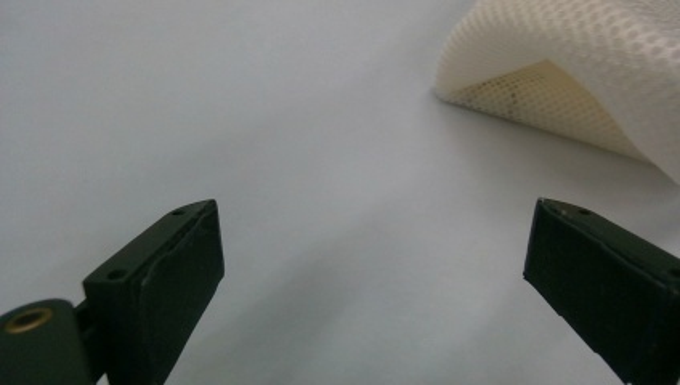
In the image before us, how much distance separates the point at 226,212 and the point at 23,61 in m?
0.149

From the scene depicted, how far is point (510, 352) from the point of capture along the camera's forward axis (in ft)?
0.461

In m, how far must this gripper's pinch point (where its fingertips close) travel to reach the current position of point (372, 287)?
0.048

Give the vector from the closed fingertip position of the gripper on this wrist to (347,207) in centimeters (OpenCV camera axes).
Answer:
(-0.6, 0.0, 5.3)

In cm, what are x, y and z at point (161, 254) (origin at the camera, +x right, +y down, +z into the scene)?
(-3.5, 1.2, 6.9)

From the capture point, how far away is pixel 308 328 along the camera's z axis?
0.447 feet

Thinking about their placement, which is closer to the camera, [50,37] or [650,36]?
[650,36]

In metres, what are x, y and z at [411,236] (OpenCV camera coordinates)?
(0.033, 0.020, 0.163)

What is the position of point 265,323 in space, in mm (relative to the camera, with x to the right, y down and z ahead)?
(-29, 51, 137)

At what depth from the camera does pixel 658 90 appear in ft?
0.428

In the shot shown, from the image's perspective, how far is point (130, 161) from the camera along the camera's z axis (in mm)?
168

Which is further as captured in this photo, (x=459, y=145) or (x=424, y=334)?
(x=459, y=145)

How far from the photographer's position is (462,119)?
0.681 feet

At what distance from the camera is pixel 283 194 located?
166mm

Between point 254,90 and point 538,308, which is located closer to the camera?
point 538,308

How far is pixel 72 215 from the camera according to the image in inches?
5.92

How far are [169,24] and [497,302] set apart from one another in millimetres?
244

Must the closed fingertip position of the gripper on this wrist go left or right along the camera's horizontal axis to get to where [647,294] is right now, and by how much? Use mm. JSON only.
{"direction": "right", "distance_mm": 46}

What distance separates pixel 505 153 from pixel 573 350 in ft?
0.336

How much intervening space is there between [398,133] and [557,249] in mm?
123

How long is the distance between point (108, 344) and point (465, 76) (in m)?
0.194

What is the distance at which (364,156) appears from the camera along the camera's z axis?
184mm

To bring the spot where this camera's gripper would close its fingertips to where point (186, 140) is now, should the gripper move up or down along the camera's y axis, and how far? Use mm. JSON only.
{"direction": "up", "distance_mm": 34}

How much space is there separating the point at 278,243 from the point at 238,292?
26mm

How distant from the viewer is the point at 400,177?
180mm
